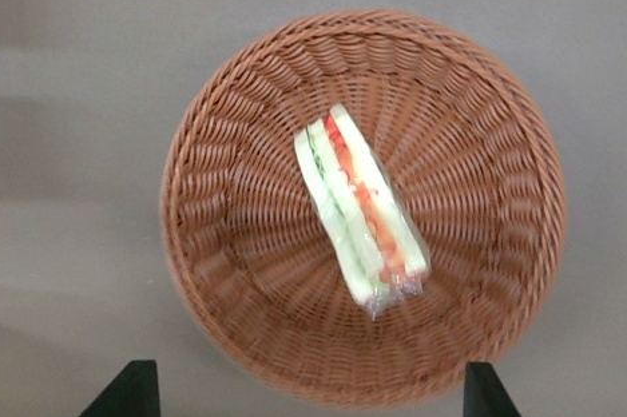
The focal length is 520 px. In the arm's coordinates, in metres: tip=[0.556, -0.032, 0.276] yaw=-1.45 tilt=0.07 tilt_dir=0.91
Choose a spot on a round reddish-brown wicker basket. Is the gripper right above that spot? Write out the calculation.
Round reddish-brown wicker basket: pixel (459, 135)
Going straight down, the gripper lands at: (345, 261)
Gap right in the image ~ 0.084 m
Gap up in the image ~ 0.075 m
Image right, in the arm's axes = (cos(yaw), sin(yaw)) = (cos(-1.45), sin(-1.45)) = (0.121, -0.993)
Image up, in the arm's axes = (-sin(yaw), cos(yaw)) = (0.993, 0.121)
Move = gap right * image right + gap up * image up = 0.084 * (0.121, -0.993) + 0.075 * (0.993, 0.121) = (0.085, -0.074) m
New position = tip + move = (0.556, -0.032) + (0.085, -0.074) = (0.641, -0.106) m
Distance to move = sqrt(0.085**2 + (-0.074)**2) = 0.113 m
Lined up (within 0.02 m)? 0.113 >= 0.02, so no
